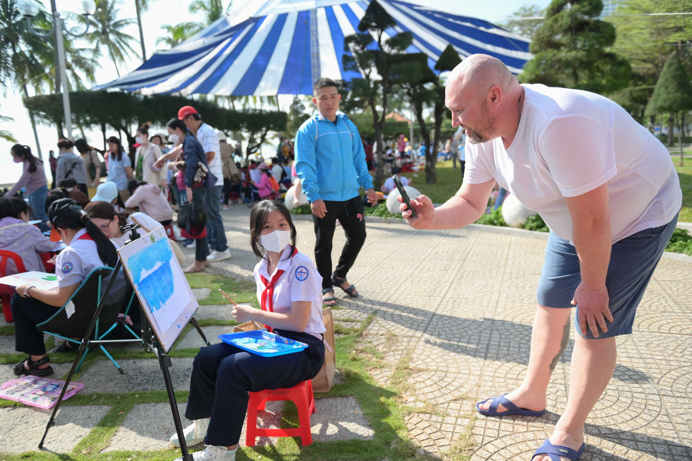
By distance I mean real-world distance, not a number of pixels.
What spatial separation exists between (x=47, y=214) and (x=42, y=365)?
330 centimetres

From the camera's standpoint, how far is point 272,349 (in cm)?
217

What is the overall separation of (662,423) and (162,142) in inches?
373

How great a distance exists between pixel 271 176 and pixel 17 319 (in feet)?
28.9

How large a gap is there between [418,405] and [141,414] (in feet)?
5.40

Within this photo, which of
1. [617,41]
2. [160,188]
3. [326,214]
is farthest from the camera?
[617,41]

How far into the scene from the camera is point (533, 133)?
5.52 ft

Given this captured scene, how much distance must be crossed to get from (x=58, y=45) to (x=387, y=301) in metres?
11.1

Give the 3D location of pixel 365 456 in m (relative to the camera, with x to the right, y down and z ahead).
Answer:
(0.10, 1.11, 2.20)

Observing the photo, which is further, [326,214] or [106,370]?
[326,214]

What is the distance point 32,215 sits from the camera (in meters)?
7.84

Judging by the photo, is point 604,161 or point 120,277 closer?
point 604,161

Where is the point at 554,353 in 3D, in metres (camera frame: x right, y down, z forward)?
(1.09, 0.64, 2.34)

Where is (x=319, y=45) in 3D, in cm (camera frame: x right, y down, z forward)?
(-86, -599, 1452)

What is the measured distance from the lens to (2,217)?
439 cm

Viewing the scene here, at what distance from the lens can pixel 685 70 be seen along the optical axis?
42.8 ft

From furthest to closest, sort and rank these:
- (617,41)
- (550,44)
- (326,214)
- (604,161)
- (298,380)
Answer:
(617,41) → (550,44) → (326,214) → (298,380) → (604,161)

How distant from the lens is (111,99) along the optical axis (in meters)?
17.3

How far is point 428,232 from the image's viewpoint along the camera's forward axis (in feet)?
25.9

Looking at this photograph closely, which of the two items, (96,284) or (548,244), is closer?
(548,244)

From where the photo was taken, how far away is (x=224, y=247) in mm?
6516

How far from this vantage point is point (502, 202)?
839 cm

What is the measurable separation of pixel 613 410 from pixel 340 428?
1.52 metres
